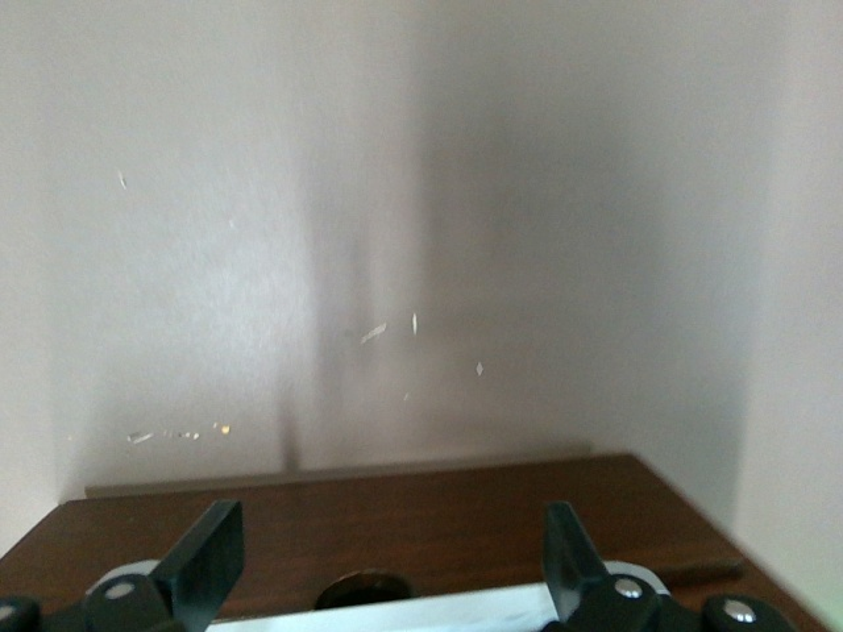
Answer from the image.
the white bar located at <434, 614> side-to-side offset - right by 13 mm
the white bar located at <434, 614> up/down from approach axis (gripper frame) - down by 27 mm
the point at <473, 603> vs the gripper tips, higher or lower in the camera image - lower
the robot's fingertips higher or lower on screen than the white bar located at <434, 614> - higher
